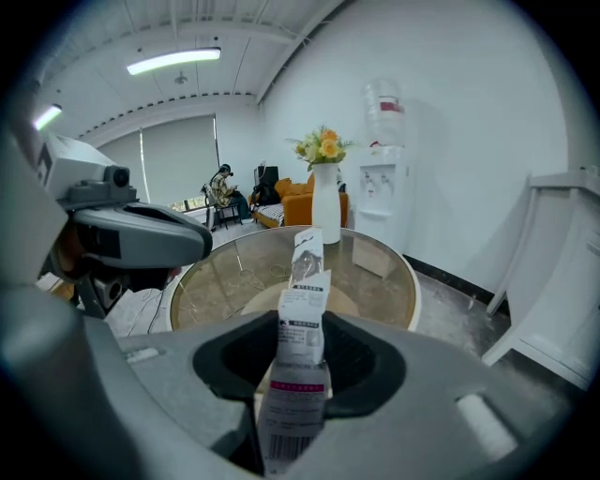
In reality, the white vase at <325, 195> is 82 mm wide.
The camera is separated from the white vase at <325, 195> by 396 mm.
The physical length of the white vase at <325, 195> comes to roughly 237 mm.
